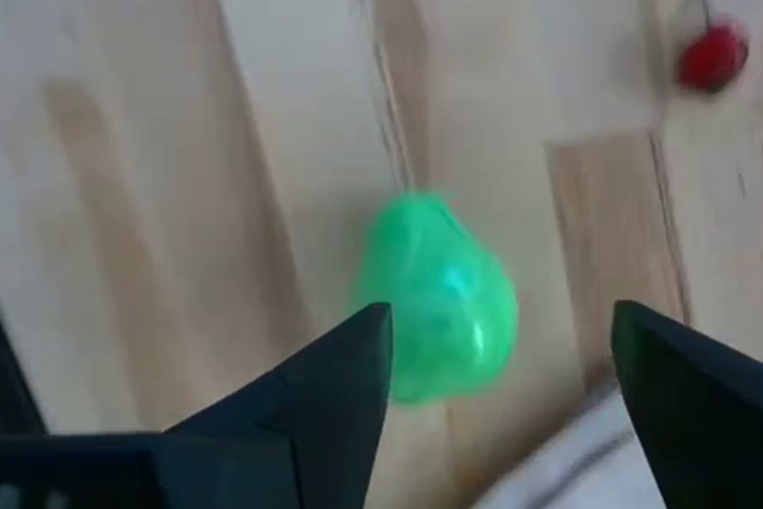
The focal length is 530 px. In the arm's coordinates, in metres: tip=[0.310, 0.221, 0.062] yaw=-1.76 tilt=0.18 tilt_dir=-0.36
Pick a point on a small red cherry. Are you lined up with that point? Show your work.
Small red cherry: pixel (714, 54)
Going straight down, the gripper lands at: (482, 262)
Gap right in the image ≈ 0.075 m
Gap up in the image ≈ 0.064 m
Image right, in the arm's axes = (cos(yaw), sin(yaw)) = (cos(-1.76), sin(-1.76)) = (-0.188, -0.982)
Image up, in the arm's axes = (-sin(yaw), cos(yaw)) = (0.982, -0.188)
Move = gap right × image right + gap up × image up = 0.075 × (-0.188, -0.982) + 0.064 × (0.982, -0.188) = (0.049, -0.086) m
New position = tip + move = (0.310, 0.221) + (0.049, -0.086) = (0.359, 0.135) m
Distance to move = √(0.049² + (-0.086)²) = 0.099 m
Lined up (within 0.02 m)? 0.099 ≥ 0.02, so no
